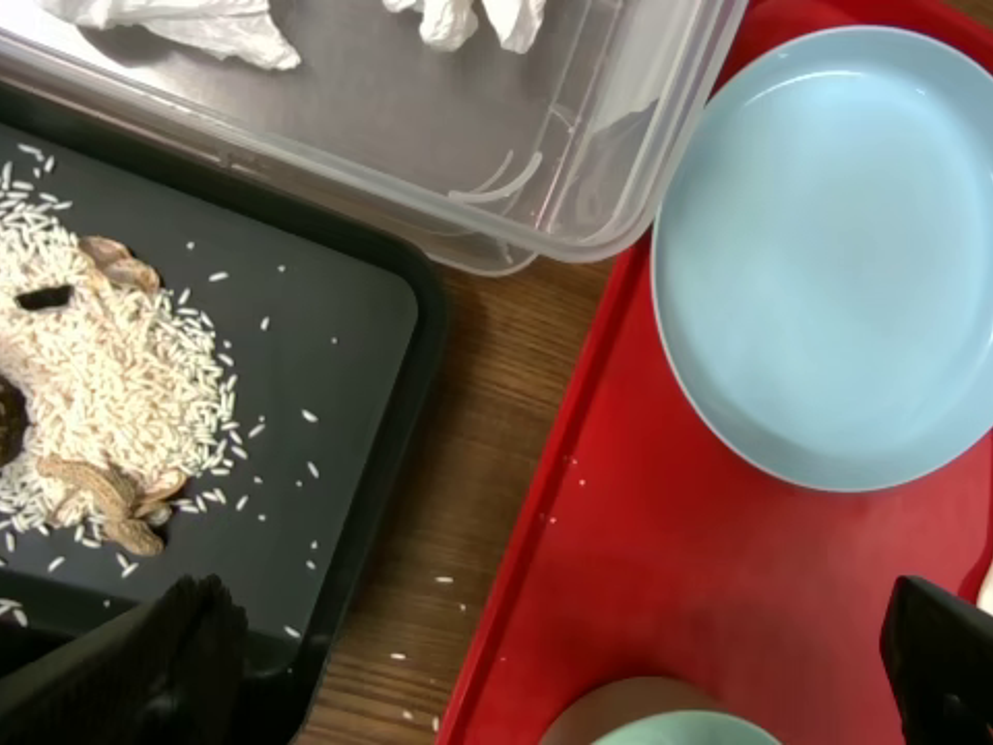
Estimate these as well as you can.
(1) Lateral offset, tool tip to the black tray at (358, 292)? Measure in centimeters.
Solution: 7.6 cm to the left.
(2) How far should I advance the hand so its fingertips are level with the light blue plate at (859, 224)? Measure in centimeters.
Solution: The light blue plate at (859, 224) is 21.4 cm ahead.
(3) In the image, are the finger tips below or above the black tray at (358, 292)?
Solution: In the image, the finger tips are below the black tray at (358, 292).
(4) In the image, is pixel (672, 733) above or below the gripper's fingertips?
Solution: Pixel (672, 733) appears below the gripper's fingertips in the image.
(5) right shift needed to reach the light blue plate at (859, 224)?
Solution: yes
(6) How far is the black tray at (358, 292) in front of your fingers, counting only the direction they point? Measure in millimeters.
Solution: That'd be 166 mm.
